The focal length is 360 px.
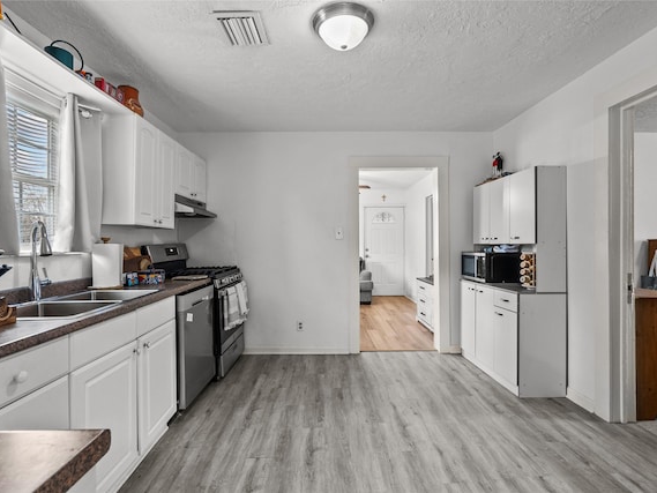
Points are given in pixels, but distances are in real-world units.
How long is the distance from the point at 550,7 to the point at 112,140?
9.29 ft

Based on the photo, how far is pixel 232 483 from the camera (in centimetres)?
186

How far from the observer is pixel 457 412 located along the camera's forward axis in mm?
2641

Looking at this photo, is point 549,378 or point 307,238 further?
point 307,238

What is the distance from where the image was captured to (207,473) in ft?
6.35

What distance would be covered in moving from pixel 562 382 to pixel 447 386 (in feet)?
2.92

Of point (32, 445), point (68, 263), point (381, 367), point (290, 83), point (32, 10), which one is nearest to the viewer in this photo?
point (32, 445)

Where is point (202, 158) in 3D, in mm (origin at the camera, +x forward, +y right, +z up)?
(4059, -1423, 993)

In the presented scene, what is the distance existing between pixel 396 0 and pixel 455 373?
3.06m

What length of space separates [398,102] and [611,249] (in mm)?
2003

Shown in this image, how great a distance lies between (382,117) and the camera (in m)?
3.60

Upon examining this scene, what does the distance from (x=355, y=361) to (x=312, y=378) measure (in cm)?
63

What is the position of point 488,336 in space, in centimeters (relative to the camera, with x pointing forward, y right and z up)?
(334, 149, -83)

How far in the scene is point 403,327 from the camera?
529 cm

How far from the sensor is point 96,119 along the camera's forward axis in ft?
7.98

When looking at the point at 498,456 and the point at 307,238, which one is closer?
the point at 498,456

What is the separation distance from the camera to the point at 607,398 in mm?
2510

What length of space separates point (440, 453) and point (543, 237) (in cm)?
186

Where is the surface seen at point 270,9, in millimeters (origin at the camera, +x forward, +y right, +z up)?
(1941, -312, 1279)

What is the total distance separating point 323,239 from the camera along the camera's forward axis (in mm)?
4074

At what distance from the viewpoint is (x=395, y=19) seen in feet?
6.64

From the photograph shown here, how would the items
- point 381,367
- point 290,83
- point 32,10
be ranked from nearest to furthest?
point 32,10 < point 290,83 < point 381,367

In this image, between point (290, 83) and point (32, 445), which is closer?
point (32, 445)
